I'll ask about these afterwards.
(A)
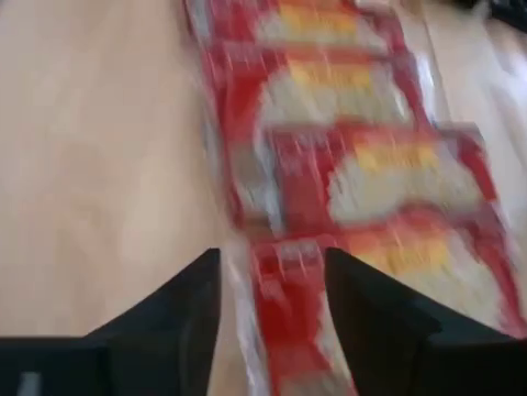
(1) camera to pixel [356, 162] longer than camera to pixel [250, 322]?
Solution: Yes.
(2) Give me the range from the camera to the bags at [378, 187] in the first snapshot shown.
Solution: 8 inches.
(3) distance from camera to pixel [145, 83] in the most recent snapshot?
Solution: 8 inches.
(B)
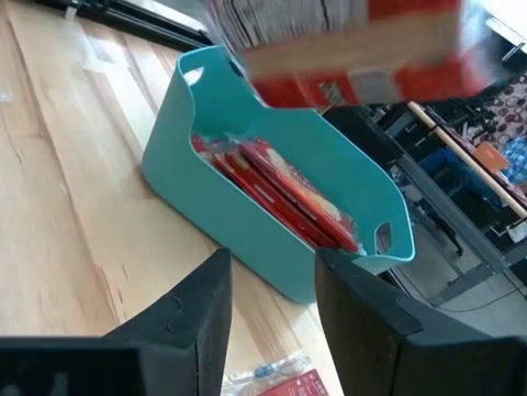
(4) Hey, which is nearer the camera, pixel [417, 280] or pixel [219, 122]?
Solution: Pixel [219, 122].
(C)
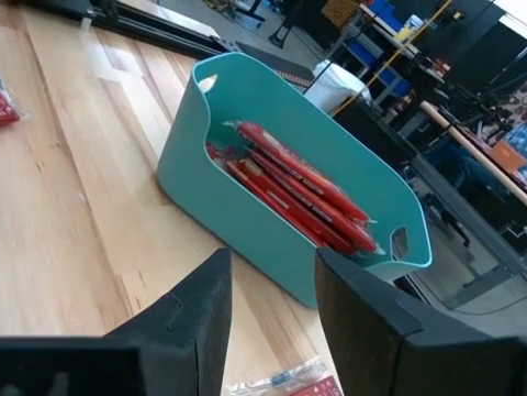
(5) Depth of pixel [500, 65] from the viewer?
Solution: 112 inches.
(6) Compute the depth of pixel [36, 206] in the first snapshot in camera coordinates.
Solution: 6 inches.
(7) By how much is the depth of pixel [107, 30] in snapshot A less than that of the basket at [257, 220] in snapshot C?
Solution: 5 inches.
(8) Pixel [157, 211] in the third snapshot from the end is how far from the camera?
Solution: 7 inches.
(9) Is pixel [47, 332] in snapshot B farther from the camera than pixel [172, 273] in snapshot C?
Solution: No.
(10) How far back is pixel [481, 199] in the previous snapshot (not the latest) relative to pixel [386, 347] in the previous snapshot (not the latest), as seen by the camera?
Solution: 98 inches.
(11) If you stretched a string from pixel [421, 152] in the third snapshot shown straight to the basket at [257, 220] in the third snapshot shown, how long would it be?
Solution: 105 inches.
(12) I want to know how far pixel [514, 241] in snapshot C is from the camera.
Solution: 96 inches.
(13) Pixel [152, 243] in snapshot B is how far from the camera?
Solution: 12 inches.
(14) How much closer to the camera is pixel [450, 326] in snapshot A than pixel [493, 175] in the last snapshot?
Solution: 89 inches.
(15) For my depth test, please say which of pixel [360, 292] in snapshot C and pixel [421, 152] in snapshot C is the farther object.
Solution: Pixel [421, 152] in snapshot C.
